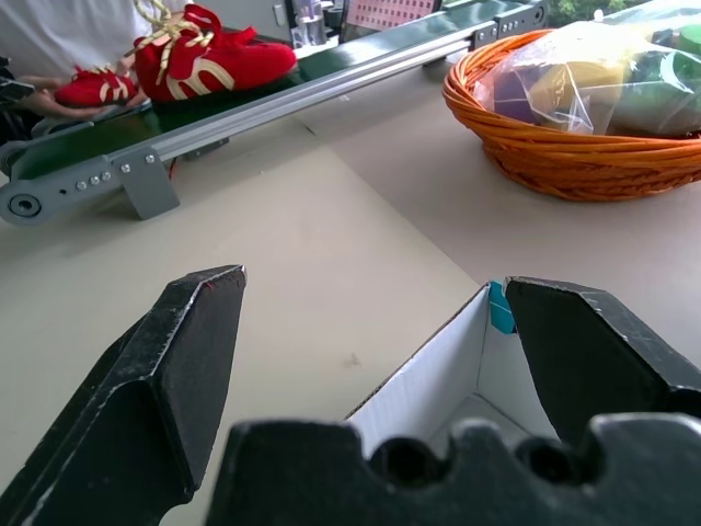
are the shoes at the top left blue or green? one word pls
Red

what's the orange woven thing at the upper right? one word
Basket

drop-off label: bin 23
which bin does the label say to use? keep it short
Bin 23

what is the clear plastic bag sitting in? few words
In the wicker basket

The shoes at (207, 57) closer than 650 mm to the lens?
Yes.

